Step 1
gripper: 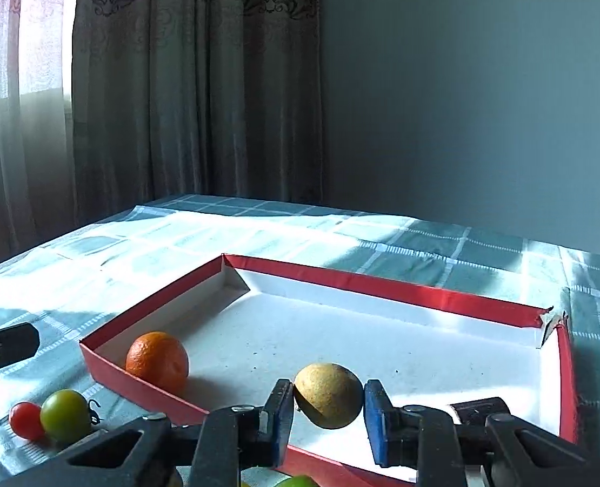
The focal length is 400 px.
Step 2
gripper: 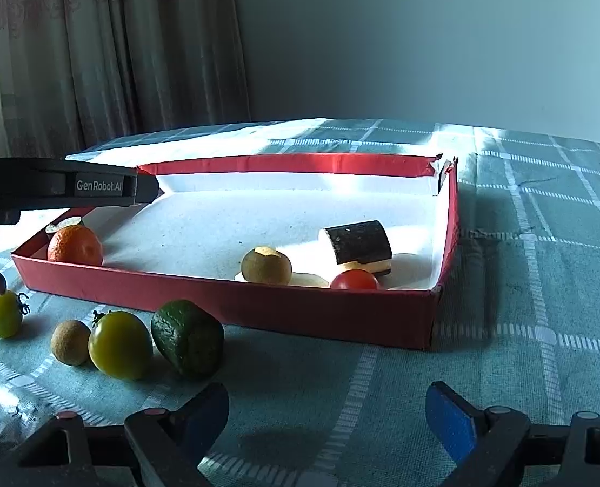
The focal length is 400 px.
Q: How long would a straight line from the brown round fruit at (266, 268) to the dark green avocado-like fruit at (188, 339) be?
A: Roughly 6.6 cm.
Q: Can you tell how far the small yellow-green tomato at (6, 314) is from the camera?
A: Roughly 22.3 cm.
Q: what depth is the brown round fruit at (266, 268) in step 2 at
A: Roughly 22.4 cm.
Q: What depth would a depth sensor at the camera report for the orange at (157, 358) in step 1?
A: Roughly 23.9 cm.
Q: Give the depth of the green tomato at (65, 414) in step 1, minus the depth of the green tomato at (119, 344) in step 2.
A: 2.6 cm.
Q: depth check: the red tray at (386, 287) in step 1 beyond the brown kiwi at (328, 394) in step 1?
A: Yes.
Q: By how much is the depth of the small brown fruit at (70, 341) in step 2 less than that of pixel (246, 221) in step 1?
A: 42.3 cm.
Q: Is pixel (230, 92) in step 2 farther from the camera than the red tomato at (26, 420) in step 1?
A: Yes.
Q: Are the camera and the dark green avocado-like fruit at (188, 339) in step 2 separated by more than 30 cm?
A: No.
